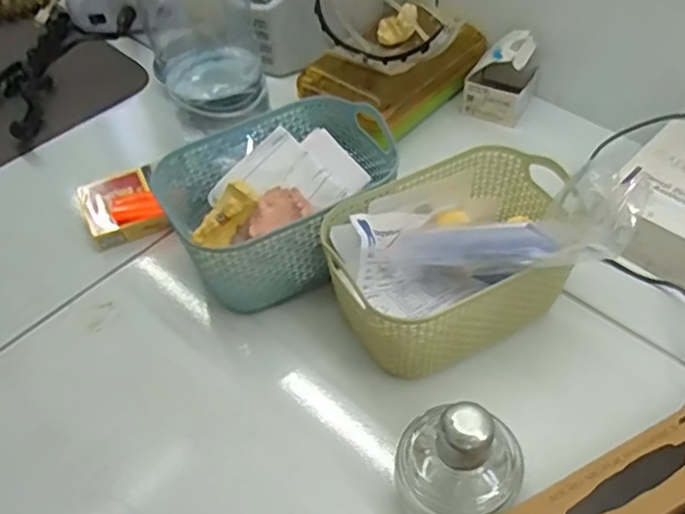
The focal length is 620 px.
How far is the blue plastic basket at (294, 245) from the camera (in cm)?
48.1
